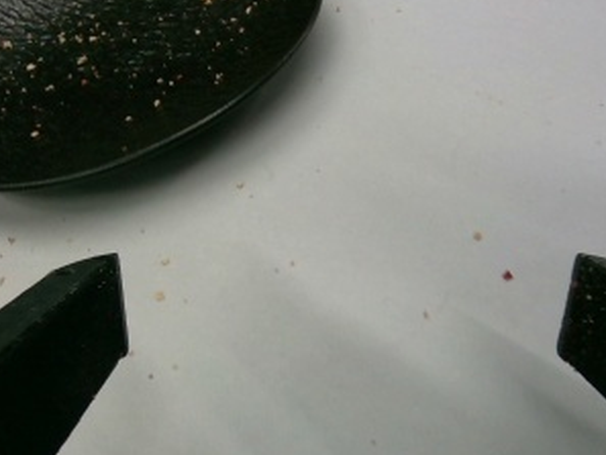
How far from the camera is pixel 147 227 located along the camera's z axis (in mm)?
163

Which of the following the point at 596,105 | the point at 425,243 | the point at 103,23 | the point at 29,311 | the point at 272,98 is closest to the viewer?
the point at 29,311

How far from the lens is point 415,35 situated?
0.667 feet

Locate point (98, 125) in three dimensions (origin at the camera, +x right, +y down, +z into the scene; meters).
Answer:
(-0.086, -0.043, 0.186)

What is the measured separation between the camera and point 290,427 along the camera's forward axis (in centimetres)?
11.4

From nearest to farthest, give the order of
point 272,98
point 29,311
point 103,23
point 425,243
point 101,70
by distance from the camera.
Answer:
point 29,311, point 425,243, point 272,98, point 101,70, point 103,23

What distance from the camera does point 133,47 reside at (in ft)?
0.736

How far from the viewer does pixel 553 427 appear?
0.340ft

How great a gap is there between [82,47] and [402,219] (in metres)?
0.196

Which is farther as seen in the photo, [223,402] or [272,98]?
[272,98]

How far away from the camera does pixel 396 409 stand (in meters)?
0.112

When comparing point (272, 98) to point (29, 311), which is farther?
point (272, 98)

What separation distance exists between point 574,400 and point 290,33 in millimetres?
160

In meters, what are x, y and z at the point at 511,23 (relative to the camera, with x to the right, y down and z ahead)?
(0.092, -0.090, 0.196)

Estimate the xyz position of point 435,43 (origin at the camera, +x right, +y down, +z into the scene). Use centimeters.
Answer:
(5.9, -8.2, 19.7)

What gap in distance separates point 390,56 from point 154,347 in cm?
15.5

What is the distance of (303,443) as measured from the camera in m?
0.111

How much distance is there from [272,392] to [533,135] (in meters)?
0.124

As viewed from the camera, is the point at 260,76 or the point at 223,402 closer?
the point at 223,402

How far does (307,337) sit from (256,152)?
0.267 feet

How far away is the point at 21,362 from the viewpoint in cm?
6.0

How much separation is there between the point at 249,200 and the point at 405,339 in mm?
74

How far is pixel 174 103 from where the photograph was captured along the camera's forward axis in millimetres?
183
